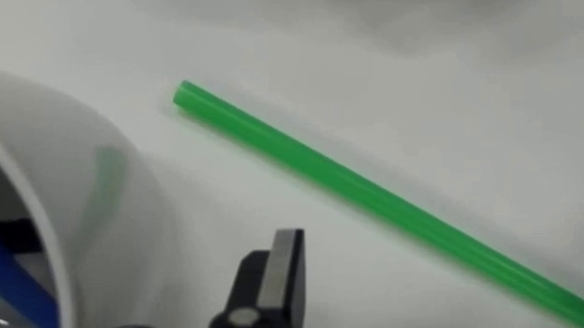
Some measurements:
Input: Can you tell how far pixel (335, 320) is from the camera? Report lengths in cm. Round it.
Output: 19
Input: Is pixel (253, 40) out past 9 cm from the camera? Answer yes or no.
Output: yes
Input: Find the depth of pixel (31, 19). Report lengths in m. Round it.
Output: 0.19
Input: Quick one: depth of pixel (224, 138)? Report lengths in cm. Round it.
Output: 19
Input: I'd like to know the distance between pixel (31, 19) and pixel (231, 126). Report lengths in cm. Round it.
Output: 7
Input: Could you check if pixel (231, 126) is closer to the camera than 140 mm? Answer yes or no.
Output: no
